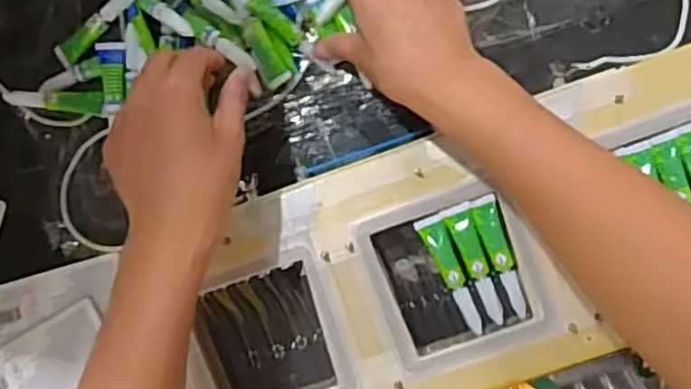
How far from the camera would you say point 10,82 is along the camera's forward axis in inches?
20.59

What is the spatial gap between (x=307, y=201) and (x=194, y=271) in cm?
11.1

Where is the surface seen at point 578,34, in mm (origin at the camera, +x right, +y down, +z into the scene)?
(164, -112, 488)

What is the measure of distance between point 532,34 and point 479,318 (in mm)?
200

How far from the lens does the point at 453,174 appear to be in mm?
453

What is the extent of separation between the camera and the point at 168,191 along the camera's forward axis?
1.249ft

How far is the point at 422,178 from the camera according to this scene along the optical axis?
45.6 centimetres

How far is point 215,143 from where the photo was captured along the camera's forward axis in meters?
0.40

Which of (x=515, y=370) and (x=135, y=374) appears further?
(x=515, y=370)

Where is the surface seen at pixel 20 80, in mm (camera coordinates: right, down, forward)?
(-244, -85, 523)

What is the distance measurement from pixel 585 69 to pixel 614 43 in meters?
0.04

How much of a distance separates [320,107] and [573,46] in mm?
184

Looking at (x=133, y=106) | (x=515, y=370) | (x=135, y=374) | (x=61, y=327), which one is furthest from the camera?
(x=61, y=327)

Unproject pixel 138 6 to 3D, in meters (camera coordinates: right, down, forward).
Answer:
(-0.148, -0.135, 0.500)

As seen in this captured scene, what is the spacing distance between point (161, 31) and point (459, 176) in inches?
9.36

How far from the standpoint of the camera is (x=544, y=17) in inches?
19.01

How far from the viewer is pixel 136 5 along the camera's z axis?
1.643 ft

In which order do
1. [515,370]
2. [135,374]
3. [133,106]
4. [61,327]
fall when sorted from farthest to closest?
[61,327], [515,370], [133,106], [135,374]

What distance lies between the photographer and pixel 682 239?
326 mm

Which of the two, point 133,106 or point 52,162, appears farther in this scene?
point 52,162

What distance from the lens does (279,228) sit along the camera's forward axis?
18.33 inches

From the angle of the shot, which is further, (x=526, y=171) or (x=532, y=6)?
(x=532, y=6)

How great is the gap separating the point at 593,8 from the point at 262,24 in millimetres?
230
